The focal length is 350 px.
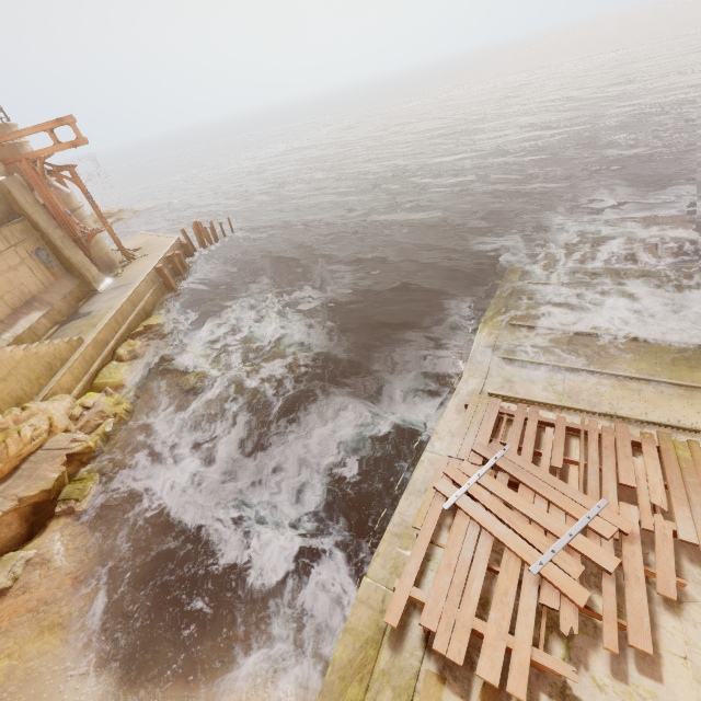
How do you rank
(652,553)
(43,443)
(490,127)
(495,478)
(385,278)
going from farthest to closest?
(490,127)
(385,278)
(43,443)
(495,478)
(652,553)

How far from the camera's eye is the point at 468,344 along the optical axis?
37.3 ft

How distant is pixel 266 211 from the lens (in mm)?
32000

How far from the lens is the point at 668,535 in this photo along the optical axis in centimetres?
513

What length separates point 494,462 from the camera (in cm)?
653

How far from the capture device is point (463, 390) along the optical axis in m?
8.90

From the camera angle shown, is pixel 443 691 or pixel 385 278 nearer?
pixel 443 691

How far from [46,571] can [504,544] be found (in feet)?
30.5

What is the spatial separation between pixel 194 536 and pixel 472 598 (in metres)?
6.38

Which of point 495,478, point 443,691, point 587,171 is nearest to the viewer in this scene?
point 443,691

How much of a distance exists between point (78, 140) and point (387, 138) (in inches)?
1763

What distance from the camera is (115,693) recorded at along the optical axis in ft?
19.2

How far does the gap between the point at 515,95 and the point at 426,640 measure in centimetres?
7224

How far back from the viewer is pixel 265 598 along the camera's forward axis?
22.1 ft

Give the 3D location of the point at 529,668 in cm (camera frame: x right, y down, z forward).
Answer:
(215, 382, 421)

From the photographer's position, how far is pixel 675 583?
4.64m

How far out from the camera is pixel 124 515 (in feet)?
28.3

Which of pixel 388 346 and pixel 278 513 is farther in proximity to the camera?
pixel 388 346

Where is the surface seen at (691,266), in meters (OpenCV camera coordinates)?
(11.84, -2.91, 12.16)

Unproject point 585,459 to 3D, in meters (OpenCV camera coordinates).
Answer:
(4.47, 2.08, 6.68)

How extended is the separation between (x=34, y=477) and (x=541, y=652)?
36.5ft

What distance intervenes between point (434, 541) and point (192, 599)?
5181mm
